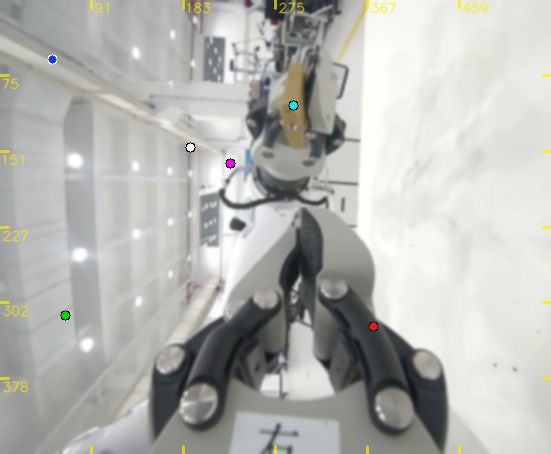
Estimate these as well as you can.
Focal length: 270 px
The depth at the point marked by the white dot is 6.04 m.
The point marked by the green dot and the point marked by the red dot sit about 4.40 m from each other.
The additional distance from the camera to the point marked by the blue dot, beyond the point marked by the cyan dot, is 2.31 m.
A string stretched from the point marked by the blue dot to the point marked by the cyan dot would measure 3.55 m.
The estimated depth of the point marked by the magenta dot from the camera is 5.95 m.
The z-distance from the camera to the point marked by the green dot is 3.35 m.
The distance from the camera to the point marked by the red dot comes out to 0.07 m.
